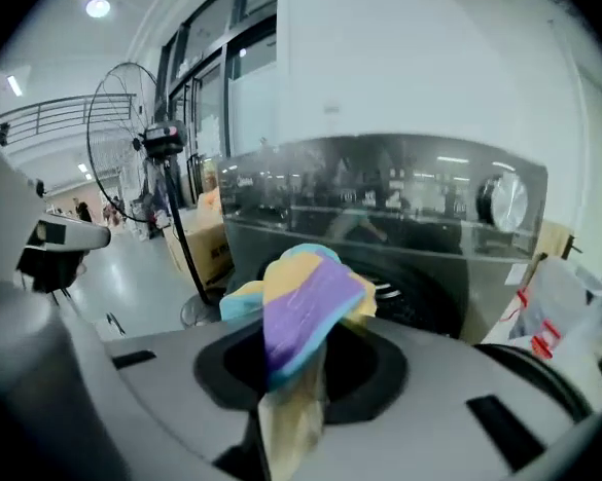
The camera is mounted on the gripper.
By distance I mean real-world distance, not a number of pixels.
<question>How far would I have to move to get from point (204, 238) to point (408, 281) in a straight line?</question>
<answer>123.3 cm</answer>
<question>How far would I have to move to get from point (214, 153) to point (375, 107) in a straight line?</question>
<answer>189.8 cm</answer>
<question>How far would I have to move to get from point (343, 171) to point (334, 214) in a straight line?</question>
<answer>5.6 cm</answer>
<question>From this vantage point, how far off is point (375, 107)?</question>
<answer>63.7 cm</answer>
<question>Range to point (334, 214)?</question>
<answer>20.1 cm</answer>
